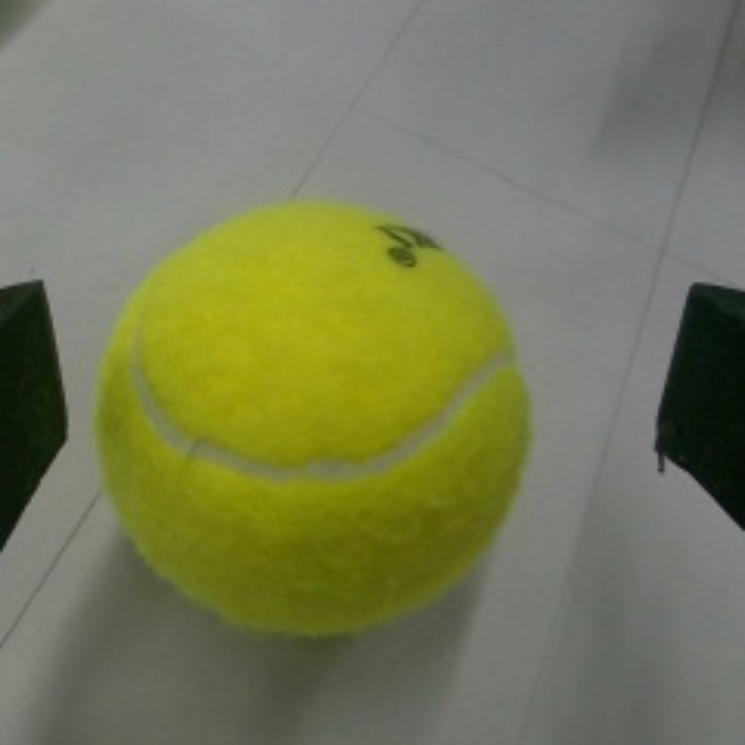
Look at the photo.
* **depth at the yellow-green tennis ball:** 78 millimetres
